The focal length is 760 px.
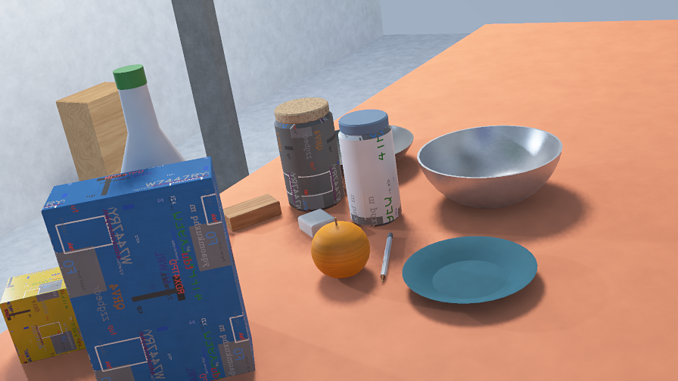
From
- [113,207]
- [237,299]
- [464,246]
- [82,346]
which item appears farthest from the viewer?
[464,246]

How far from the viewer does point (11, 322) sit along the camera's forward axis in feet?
2.687

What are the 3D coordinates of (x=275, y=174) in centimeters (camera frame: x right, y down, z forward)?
(-10.5, -2.7, 126.4)

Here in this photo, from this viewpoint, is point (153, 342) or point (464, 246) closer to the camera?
point (153, 342)

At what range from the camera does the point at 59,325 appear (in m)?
0.833

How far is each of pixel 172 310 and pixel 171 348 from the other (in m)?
0.043

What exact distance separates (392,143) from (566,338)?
36.5 cm

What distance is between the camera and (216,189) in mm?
712

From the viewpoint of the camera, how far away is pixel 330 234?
88.5 cm

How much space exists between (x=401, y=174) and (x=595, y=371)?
0.548 metres

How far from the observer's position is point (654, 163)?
3.562ft

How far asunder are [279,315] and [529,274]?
28.1cm

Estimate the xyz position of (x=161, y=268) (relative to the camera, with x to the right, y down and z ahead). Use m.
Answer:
(-0.166, 0.073, 0.707)

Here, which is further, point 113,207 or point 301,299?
point 301,299

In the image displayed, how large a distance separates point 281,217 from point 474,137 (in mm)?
311

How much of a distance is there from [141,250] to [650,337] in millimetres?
488

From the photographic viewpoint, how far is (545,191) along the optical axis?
105.3cm

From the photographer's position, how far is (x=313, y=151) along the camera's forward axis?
1.061m

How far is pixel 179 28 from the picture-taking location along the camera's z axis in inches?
112.73

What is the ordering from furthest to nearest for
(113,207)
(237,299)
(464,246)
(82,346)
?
1. (464,246)
2. (82,346)
3. (237,299)
4. (113,207)

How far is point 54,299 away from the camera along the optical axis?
82.1cm

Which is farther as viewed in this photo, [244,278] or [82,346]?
[244,278]

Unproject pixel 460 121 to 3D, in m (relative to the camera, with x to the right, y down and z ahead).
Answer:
(0.220, -0.126, 1.375)
